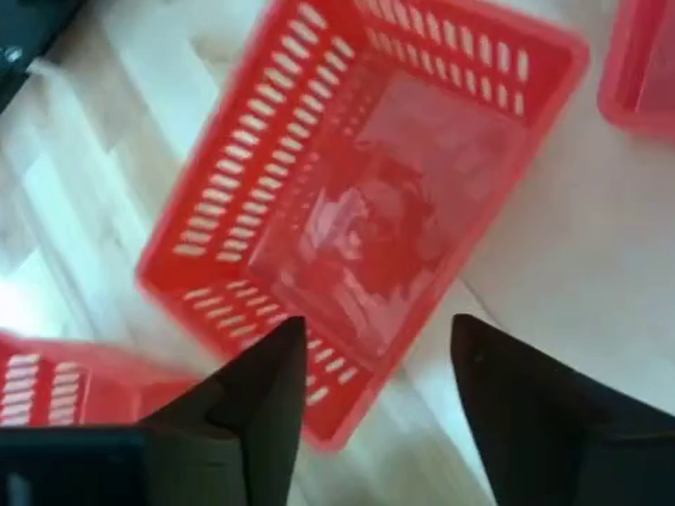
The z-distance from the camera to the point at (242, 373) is 0.075 meters.
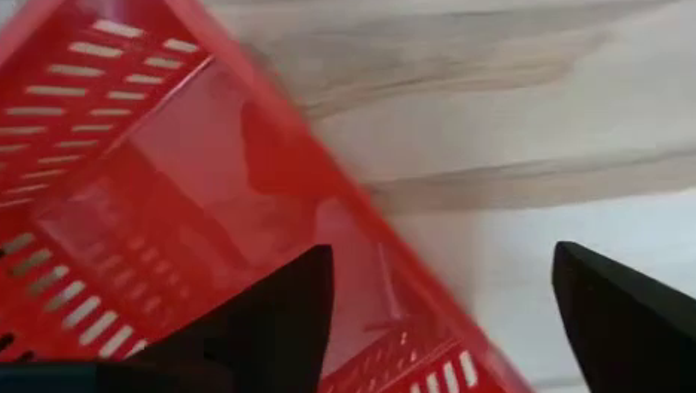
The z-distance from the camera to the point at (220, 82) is 0.154 meters.
